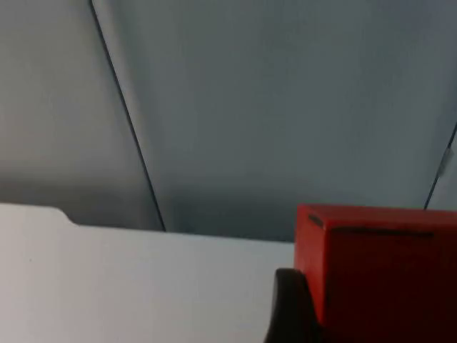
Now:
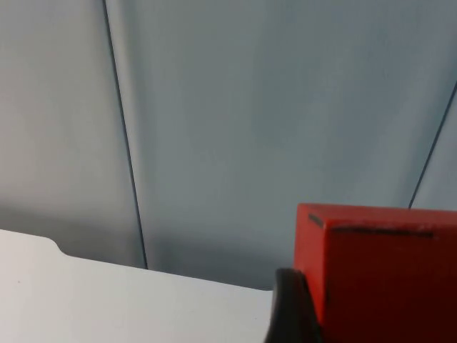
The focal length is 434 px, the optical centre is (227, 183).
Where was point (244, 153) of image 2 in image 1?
[256, 92]
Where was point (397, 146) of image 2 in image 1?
[440, 64]
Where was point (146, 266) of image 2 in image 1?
[162, 227]
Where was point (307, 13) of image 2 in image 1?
out of view
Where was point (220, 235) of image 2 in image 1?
[237, 188]
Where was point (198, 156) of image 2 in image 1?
[203, 101]
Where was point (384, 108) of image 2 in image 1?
[423, 18]
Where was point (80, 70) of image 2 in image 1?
[53, 12]
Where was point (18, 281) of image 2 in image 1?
[27, 257]
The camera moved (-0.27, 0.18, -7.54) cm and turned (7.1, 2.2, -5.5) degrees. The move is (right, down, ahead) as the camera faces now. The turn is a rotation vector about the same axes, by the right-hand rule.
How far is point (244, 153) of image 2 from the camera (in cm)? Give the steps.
In image 1: (256, 92)
Lens distortion: small
Without the rotation = (256, 92) rotated by (-7.1, -2.2, 5.5) degrees = (245, 149)
Shift in y = 149 − 153 = -4 px, too small to triangulate
Depth by eye ≈ 61.0 cm
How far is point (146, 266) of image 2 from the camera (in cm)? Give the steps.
In image 1: (162, 227)
Lens distortion: small
Without the rotation = (162, 227) rotated by (-7.1, -2.2, 5.5) degrees = (137, 275)
Shift in x = 137 − 146 = -9 px, too small to triangulate
Depth by eye ≈ 82.1 cm
